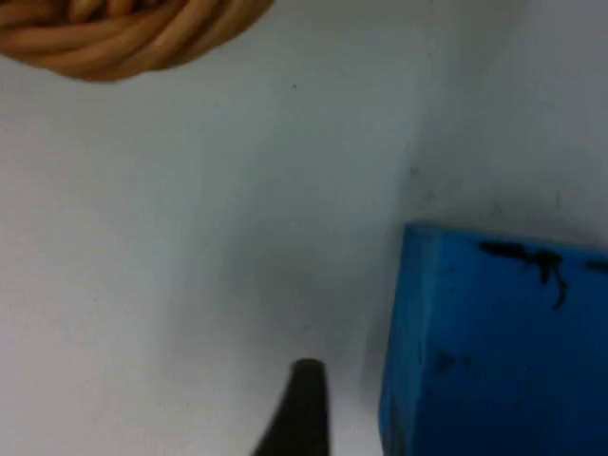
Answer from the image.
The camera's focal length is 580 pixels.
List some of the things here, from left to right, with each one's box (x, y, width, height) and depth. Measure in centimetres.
1. brown wicker basket: [0, 0, 273, 82], 7.7 cm
2. blue box: [380, 225, 228, 231], 8.8 cm

